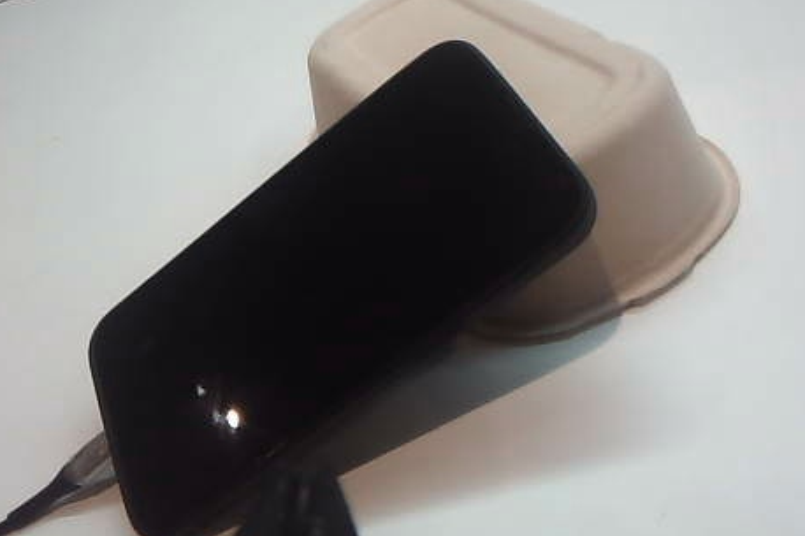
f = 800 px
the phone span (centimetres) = 16.1
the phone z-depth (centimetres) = 22.9
